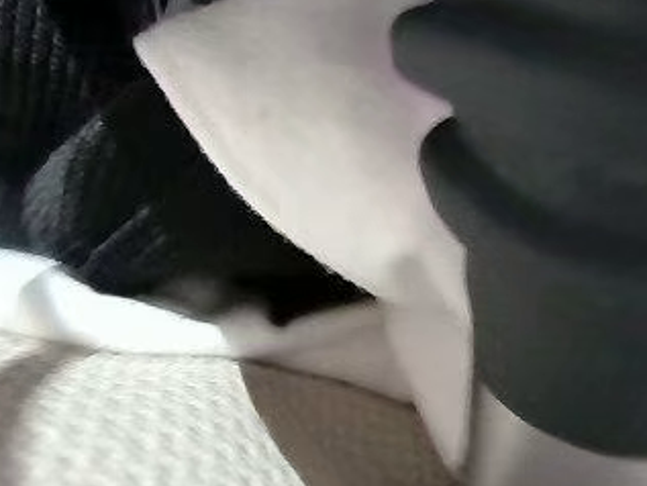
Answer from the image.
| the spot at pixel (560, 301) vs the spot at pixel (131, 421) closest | The spot at pixel (560, 301). |
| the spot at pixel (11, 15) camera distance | 10 cm. |
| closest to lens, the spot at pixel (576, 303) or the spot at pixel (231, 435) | The spot at pixel (576, 303). |
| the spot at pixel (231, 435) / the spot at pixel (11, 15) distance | 7 cm. |
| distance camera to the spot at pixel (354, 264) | 8 cm. |
